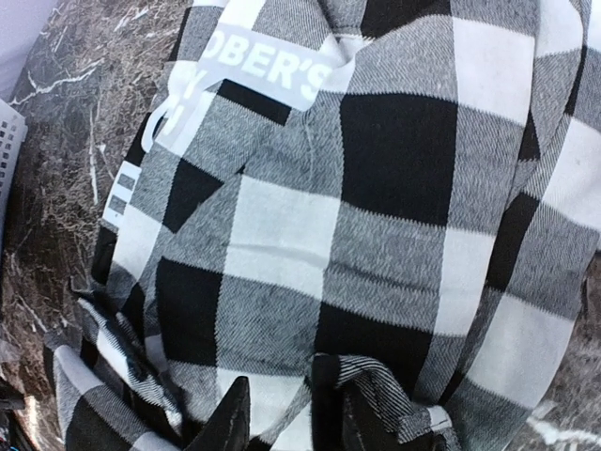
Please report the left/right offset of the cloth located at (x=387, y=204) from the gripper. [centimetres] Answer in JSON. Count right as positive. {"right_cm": 3}
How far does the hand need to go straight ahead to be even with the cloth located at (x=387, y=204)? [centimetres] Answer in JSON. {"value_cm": 3}
